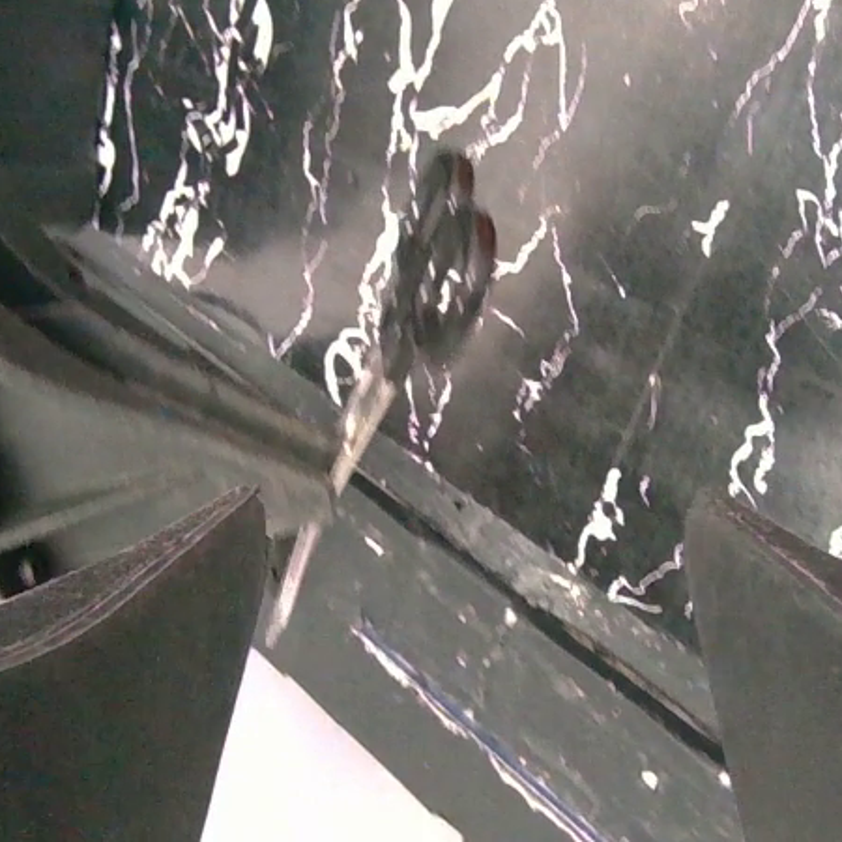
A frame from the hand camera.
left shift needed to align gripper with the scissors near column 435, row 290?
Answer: Yes.
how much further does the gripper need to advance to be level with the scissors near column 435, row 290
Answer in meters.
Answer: 0.155
